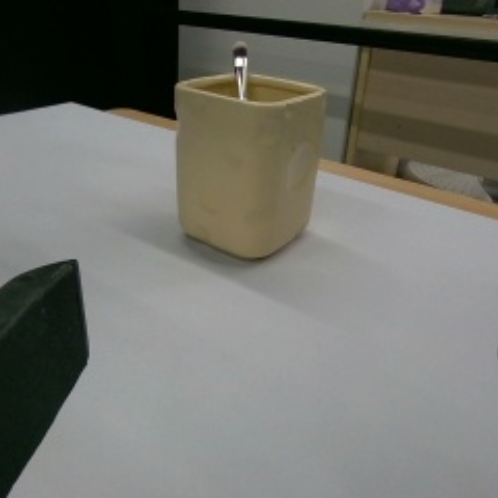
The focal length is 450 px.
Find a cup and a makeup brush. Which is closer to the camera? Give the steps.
Cup: pixel (247, 140), depth ≈ 26.5 cm
Makeup brush: pixel (239, 59), depth ≈ 32.0 cm
Depths: 26.5 < 32.0
Closer: cup
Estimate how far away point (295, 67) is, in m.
1.535
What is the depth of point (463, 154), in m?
1.386
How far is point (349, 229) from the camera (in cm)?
36.7
